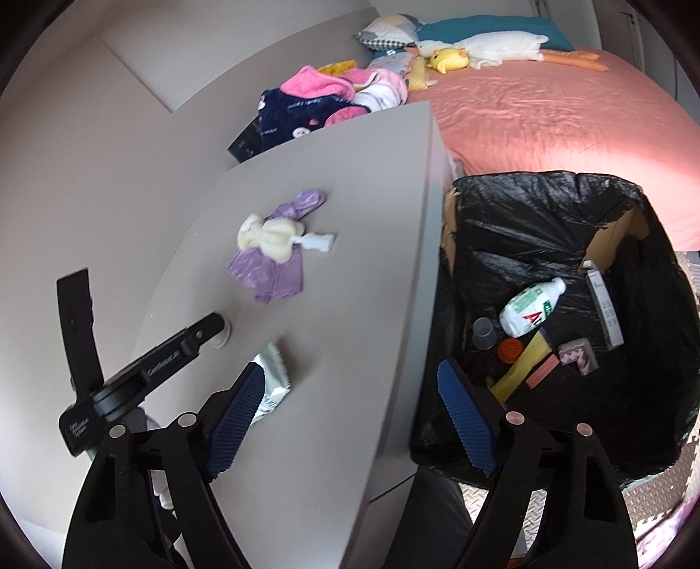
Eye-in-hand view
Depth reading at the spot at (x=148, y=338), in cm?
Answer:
37.2 centimeters
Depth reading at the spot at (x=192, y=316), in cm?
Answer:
32.2 centimeters
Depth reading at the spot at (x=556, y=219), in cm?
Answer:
30.4 centimeters
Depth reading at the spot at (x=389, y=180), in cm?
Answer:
26.5 centimeters
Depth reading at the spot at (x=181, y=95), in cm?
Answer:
40.4 centimeters
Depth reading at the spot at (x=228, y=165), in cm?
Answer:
56.8 centimeters
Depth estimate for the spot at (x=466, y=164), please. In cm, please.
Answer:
67.4 centimeters
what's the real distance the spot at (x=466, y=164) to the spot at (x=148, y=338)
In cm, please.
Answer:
89.0 centimeters
